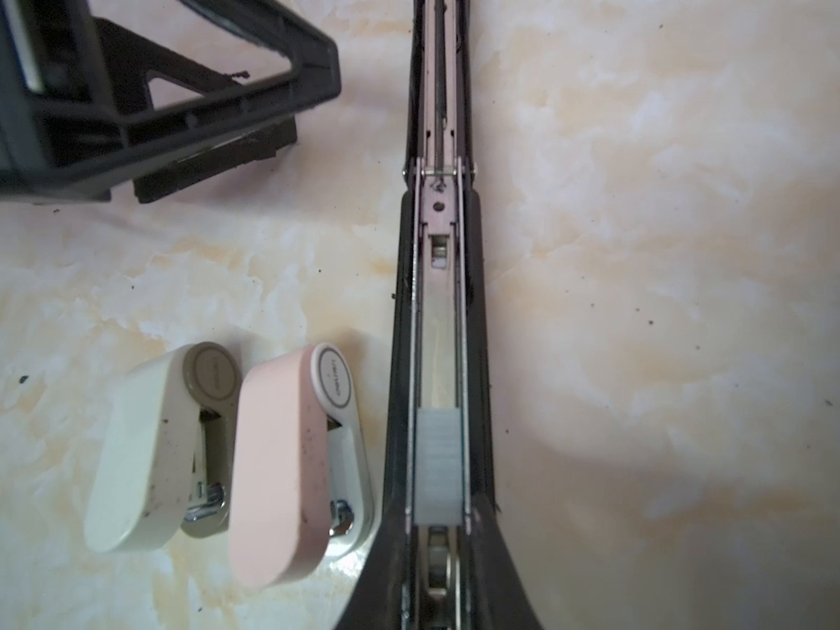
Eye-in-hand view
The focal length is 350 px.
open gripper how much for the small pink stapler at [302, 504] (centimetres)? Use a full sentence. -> Measured across, the small pink stapler at [302, 504] comes to 4.0 cm.
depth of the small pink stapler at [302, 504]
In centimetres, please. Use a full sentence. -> From the lens, the small pink stapler at [302, 504] is about 9.2 cm away.
